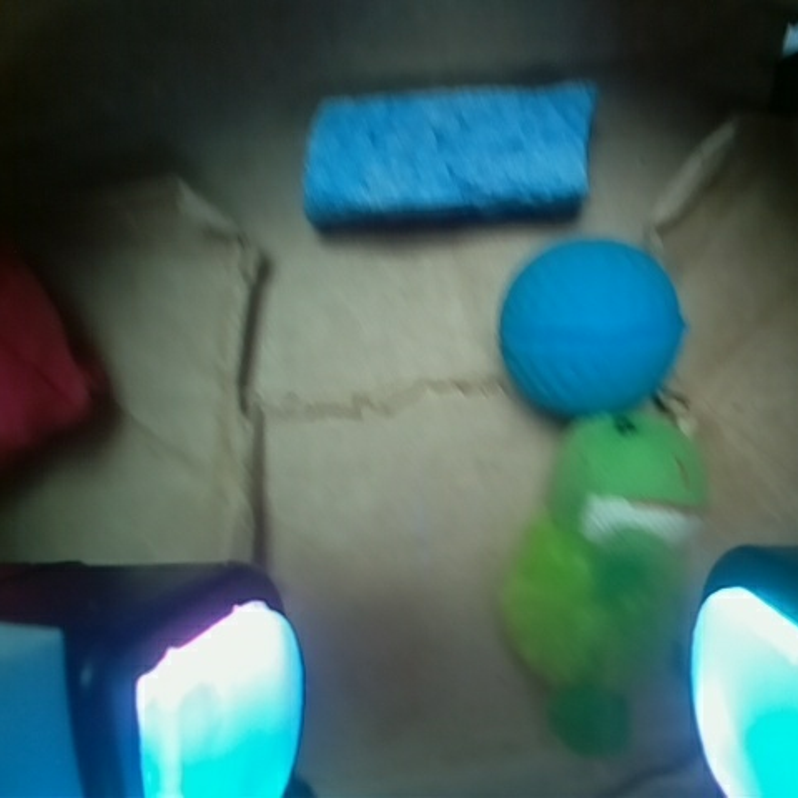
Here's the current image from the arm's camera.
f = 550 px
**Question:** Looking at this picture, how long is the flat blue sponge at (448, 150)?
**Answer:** 6.4 cm

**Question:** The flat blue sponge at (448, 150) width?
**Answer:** 3.0 cm

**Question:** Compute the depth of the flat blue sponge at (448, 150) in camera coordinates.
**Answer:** 12.1 cm

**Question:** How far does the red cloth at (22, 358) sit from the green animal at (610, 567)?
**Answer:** 12.0 cm

